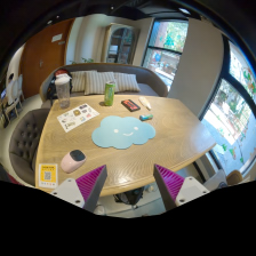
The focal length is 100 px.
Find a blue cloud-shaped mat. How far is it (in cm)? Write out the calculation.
Pixel: (122, 133)
Endpoints: (94, 131), (154, 135)
Size in pixels = sqrt((154 - 94)^2 + (135 - 131)^2) = 60 px
Physical size ≈ 29.5 cm
Depth = focal length * physical size / size in pixels = 100 * 29.5 / 60 = 49.2 cm
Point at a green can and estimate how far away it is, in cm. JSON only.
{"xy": [110, 94], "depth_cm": 55.5}
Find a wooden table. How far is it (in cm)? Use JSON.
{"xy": [171, 143], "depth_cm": 47.6}
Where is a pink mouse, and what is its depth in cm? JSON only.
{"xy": [73, 161], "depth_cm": 29.1}
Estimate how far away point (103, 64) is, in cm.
134.9
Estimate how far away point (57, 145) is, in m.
0.344
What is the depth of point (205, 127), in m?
0.679
